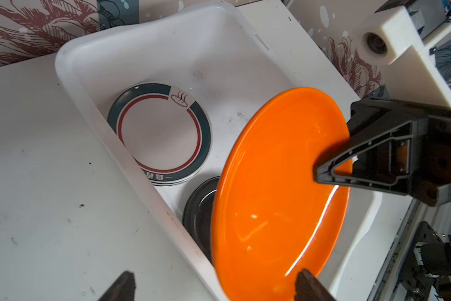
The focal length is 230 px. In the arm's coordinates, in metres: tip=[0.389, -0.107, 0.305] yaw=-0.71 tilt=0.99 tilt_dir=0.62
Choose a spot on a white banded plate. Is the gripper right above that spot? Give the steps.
White banded plate: pixel (160, 133)
Going straight down, the gripper lands at: (146, 280)
Error right in the image ~ -0.004 m
Error up in the image ~ 0.215 m
Image right, in the arm's axes = (cos(yaw), sin(yaw)) = (cos(-0.71), sin(-0.71)) = (0.758, -0.652)
Image up, in the arm's axes = (-sin(yaw), cos(yaw)) = (0.652, 0.758)
Move = error right * image right + error up * image up = -0.004 * (0.758, -0.652) + 0.215 * (0.652, 0.758) = (0.137, 0.166) m
Goal = tip + move = (0.389, -0.107) + (0.137, 0.166) = (0.526, 0.059) m
Distance to move = sqrt(0.137**2 + 0.166**2) = 0.215 m
Lined up (within 0.02 m)? 0.215 >= 0.02, so no
